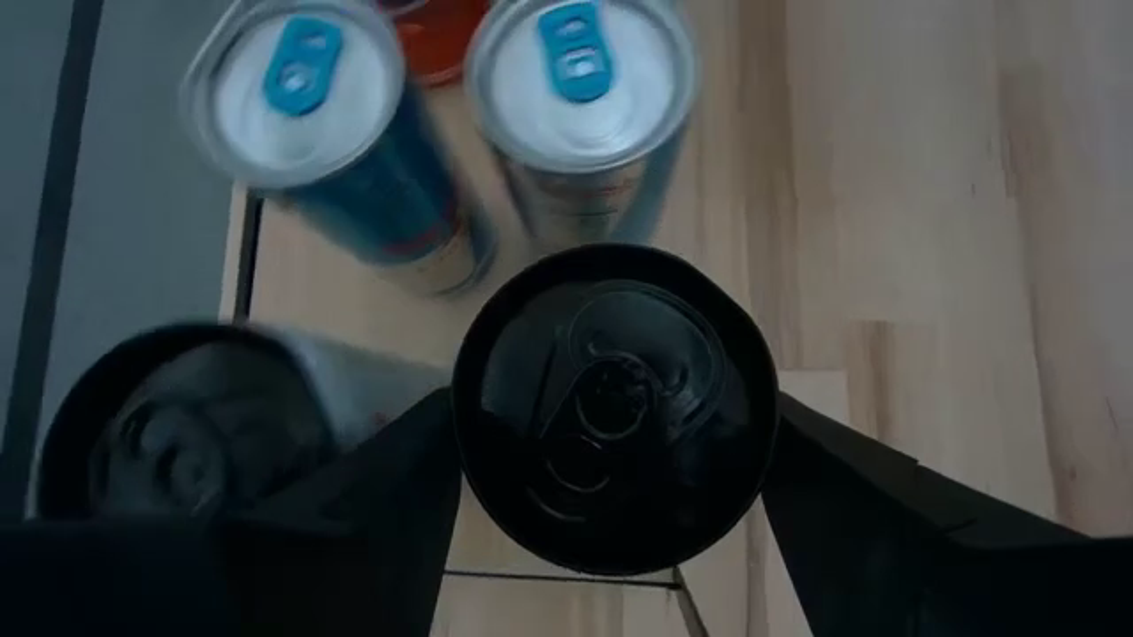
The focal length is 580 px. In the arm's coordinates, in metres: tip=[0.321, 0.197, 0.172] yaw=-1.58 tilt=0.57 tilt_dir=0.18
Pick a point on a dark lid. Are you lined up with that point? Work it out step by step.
Dark lid: at (609, 399)
Where the gripper would land: (623, 423)
Offset right in the image ~ -0.001 m
Offset up in the image ~ 0.004 m
Image right, in the arm's axes = (cos(yaw), sin(yaw)) = (cos(-1.58), sin(-1.58)) = (-0.009, -1.000)
Image up, in the arm's axes = (-sin(yaw), cos(yaw)) = (1.000, -0.009)
Move = offset right * image right + offset up * image up = -0.001 * (-0.009, -1.000) + 0.004 * (1.000, -0.009) = (0.004, 0.001) m
Goal = tip + move = (0.321, 0.197) + (0.004, 0.001) = (0.325, 0.198) m
Distance to move = sqrt(0.004**2 + 0.001**2) = 0.004 m
Lined up (within 0.02 m)? 0.004 < 0.02, so yes
